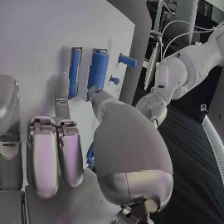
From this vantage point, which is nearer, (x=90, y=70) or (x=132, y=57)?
(x=90, y=70)

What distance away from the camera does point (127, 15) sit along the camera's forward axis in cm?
25.5

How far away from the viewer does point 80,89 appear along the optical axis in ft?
0.512

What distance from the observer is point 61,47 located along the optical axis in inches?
4.41

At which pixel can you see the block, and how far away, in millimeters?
(98, 64), 150 millimeters

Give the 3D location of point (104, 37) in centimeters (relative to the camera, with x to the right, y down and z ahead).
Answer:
(-0.9, -10.9, 18.8)

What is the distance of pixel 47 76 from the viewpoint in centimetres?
10.8

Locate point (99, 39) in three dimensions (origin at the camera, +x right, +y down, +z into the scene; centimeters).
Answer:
(-1.8, -9.8, 17.3)

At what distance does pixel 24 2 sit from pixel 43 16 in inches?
0.89

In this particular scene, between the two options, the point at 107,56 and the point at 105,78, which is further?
the point at 105,78

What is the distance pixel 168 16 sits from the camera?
1.192 m

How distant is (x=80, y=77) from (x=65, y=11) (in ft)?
0.238

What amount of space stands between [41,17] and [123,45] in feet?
0.757

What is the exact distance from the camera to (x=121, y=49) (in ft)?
0.880

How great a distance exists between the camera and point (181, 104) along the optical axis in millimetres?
2676

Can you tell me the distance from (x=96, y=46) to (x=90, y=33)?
0.027 meters

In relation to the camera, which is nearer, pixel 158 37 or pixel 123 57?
pixel 123 57

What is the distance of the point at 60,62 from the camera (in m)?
0.119
